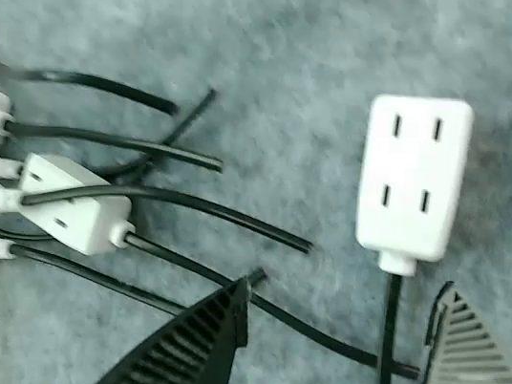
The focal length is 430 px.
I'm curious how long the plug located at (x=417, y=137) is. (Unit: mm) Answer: About 57 mm
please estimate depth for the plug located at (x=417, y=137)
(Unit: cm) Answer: About 13.3 cm
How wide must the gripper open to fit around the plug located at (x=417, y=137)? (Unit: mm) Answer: About 30 mm
